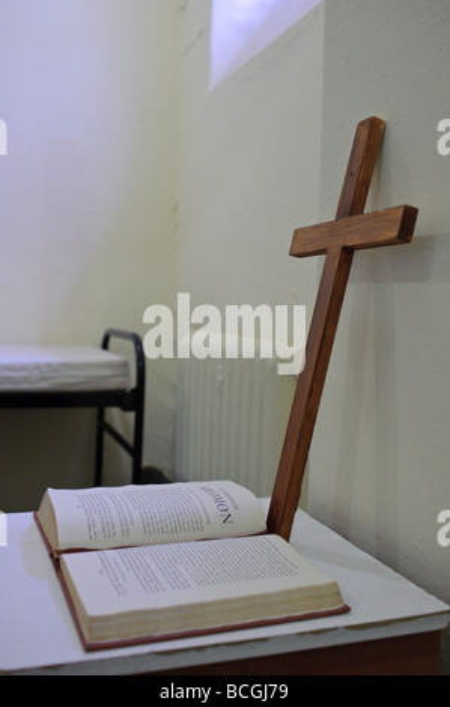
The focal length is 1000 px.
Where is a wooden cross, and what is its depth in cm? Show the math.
Pixel: (328, 304)
Endpoints: (274, 530), (380, 121)
Size in pixels = √((380 - 274)² + (530 - 121)²) = 423 px
True size ≈ 39.2 cm
Depth = focal length × true size / size in pixels = 1000 × 39.2 / 423 = 92.7 cm
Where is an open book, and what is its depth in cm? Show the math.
Pixel: (170, 566)
Endpoints: (47, 545), (336, 584)
Size in pixels = √((336 - 47)² + (584 - 545)²) = 292 px
True size ≈ 23.8 cm
Depth = focal length × true size / size in pixels = 1000 × 23.8 / 292 = 81.5 cm
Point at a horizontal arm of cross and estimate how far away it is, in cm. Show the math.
Pixel: (357, 232)
Endpoints: (291, 245), (416, 218)
Size in pixels = √((416 - 291)² + (245 - 218)²) = 128 px
True size ≈ 11.5 cm
Depth = focal length × true size / size in pixels = 1000 × 11.5 / 128 = 89.8 cm
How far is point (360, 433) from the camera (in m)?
0.973
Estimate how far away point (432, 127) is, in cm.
87.7
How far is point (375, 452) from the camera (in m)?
0.949
